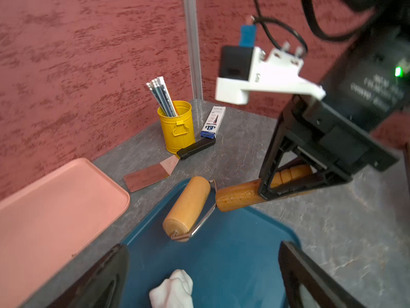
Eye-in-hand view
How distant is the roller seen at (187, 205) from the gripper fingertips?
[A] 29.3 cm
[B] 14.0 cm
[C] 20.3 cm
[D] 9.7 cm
B
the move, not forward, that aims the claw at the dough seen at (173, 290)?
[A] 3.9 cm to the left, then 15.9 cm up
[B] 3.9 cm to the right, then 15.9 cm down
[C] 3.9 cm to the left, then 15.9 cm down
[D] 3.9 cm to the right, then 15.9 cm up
C
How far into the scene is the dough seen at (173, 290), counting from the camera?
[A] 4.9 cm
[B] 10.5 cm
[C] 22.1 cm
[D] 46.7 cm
C
